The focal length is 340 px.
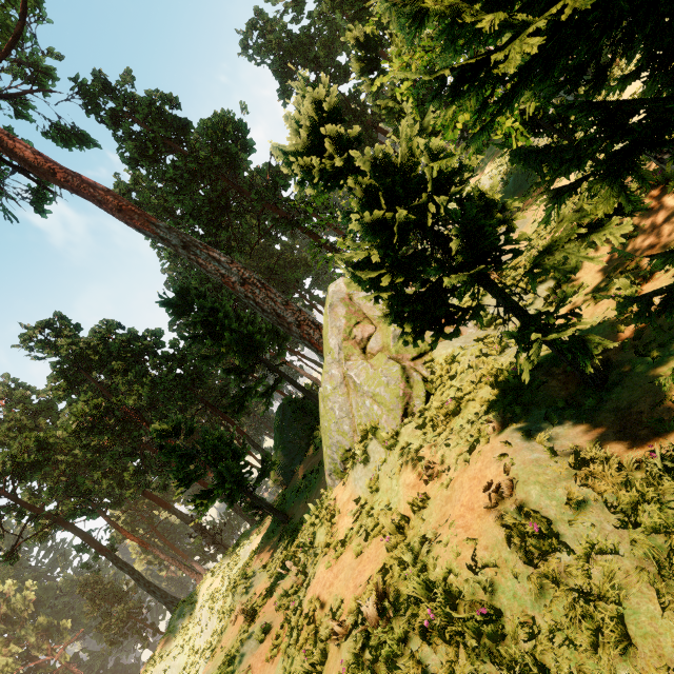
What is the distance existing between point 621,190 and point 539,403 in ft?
15.7

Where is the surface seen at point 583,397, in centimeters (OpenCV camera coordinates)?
(389, 95, 531)

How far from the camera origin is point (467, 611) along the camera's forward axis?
398cm

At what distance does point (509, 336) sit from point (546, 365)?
336 centimetres

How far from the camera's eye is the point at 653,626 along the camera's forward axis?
288cm

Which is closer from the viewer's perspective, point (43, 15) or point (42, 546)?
point (43, 15)

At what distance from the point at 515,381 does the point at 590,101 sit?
5701 mm

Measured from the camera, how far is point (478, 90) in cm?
250

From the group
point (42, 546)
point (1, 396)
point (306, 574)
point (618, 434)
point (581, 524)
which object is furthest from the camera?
point (42, 546)

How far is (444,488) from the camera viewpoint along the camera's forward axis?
594 centimetres

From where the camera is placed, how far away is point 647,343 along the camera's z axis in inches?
197

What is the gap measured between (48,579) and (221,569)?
81252 millimetres

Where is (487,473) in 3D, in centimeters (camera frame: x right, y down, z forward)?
(226, 206, 509)

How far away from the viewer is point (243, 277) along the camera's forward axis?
56.9 ft

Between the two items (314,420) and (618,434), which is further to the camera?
(314,420)

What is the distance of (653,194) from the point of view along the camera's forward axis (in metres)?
7.94

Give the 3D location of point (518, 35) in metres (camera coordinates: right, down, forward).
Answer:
(0.98, -1.63, 1.83)

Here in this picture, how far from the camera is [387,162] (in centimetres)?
395

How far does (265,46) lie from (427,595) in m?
57.1

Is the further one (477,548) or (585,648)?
(477,548)

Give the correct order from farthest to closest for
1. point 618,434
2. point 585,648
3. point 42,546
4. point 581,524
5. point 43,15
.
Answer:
point 42,546, point 43,15, point 618,434, point 581,524, point 585,648

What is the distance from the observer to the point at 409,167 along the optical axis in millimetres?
4426

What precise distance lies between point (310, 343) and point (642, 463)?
14940 mm
